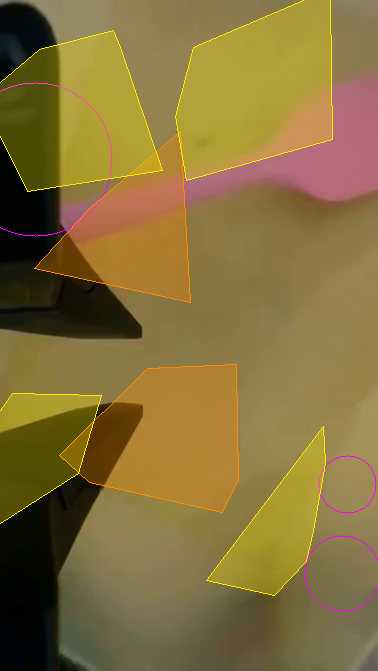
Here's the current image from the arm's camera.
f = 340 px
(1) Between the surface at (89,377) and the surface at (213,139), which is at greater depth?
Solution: surface at (89,377)
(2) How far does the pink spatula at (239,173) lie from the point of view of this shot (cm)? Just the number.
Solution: 14.3
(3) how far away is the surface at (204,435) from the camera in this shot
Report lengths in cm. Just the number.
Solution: 16.5
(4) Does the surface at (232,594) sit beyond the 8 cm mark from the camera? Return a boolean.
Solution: True
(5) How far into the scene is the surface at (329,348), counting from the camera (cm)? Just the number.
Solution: 14.6
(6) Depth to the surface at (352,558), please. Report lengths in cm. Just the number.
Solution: 15.8
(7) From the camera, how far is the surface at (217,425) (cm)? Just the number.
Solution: 16.3
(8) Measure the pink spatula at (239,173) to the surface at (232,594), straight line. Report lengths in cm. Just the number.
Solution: 19.9
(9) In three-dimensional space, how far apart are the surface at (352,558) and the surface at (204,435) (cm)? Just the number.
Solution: 8.9
